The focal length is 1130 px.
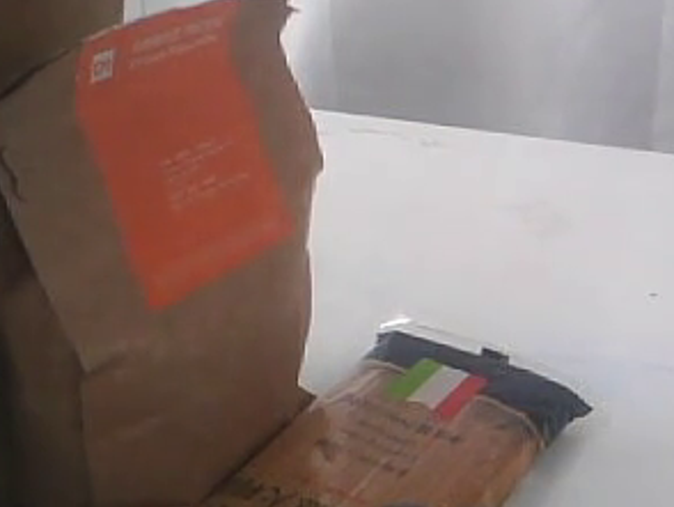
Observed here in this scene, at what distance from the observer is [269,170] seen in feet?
1.25

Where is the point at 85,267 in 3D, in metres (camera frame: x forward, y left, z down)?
(0.323, 0.070, 0.004)

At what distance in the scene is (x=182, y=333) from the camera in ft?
1.14

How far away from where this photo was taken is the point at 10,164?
308 millimetres

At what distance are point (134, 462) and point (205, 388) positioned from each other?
0.102 ft

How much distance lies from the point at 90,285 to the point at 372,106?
0.57 metres

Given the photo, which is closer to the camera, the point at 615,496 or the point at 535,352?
the point at 615,496

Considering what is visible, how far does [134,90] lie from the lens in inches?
13.25

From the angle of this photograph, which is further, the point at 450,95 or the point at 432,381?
the point at 450,95

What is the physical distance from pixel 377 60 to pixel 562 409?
48.4cm

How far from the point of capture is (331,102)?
88.9 cm

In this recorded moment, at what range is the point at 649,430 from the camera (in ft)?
1.47

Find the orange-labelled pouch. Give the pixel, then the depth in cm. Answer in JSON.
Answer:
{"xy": [157, 274], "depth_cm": 34.0}

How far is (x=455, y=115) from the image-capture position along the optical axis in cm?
85.6

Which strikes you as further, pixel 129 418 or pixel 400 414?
pixel 400 414

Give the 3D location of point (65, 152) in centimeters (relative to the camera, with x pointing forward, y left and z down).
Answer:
(31.9, 7.4, -2.7)

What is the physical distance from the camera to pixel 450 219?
0.65 metres

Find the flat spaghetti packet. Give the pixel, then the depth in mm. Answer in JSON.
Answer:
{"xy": [328, 503], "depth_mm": 363}
